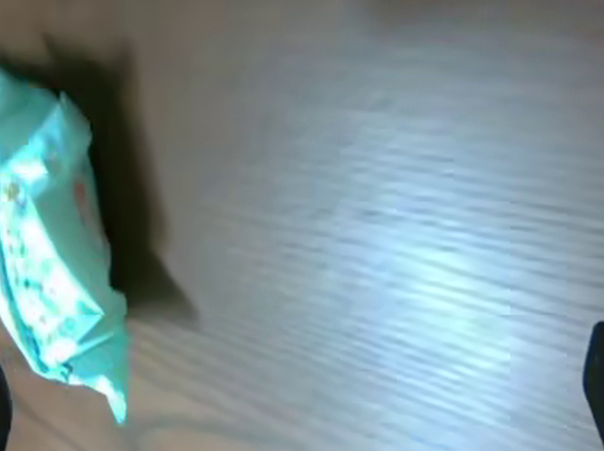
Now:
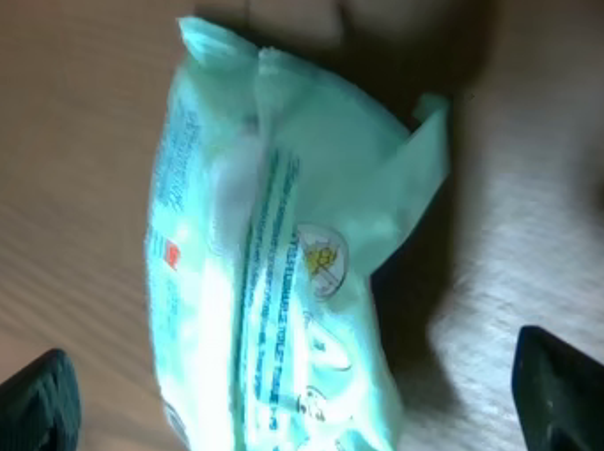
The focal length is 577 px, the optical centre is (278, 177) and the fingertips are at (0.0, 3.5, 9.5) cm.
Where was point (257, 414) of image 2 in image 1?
[21, 297]
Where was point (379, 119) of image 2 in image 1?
[48, 98]
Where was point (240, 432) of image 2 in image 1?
[18, 313]
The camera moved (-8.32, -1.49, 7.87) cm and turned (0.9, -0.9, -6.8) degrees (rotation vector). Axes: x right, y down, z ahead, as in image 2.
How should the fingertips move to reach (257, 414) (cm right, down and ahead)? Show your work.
In image 1: (21, 297)
Lens distortion: small
Without the rotation = (21, 297) rotated by (-0.9, 0.9, 6.8) degrees = (18, 275)
Disparity in x = 18 - 257 = -239 px
Pixels from centre = 18 - 278 = -260 px
Depth = (focal length × move right - pixels from centre × move ahead) / disparity = (577 × (-8.32) - (-260) × 7.87) / (-239) = (-4800.64 - (-2046.2)) / (-239) = -2754.44 / (-239) = 11.5 cm
Right of the camera = (x - centre x) × depth / focal length = (257 - 278) × 11.5 / 577 = -0.4 cm
Down from the camera = (y - centre y) × depth / focal length = (414 - 177) × 11.5 / 577 = 4.7 cm
From the fingertips = (right, down, depth) - fingertips = (-0.4, 4.7, 11.5) - (0.0, 3.5, 9.5) = (-0.4, 1.2, 2.0) cm
Between the fingers? no
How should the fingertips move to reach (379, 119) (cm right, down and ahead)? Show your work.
In image 1: (48, 98)
Lens distortion: small
Without the rotation = (48, 98) rotated by (-0.9, 0.9, 6.8) degrees = (69, 82)
Disparity in x = 69 - 379 = -310 px
Pixels from centre = 69 - 278 = -209 px
Depth = (focal length × move right - pixels from centre × move ahead) / disparity = (577 × (-8.32) - (-209) × 7.87) / (-310) = (-4800.64 - (-1644.83)) / (-310) = -3155.81 / (-310) = 10.2 cm
Right of the camera = (x - centre x) × depth / focal length = (379 - 278) × 10.2 / 577 = 1.8 cm
Down from the camera = (y - centre y) × depth / focal length = (119 - 177) × 10.2 / 577 = -1.0 cm
From the fingertips = (right, down, depth) - fingertips = (1.8, -1.0, 10.2) - (0.0, 3.5, 9.5) = (1.8, -4.5, 0.7) cm
Between the fingers? no
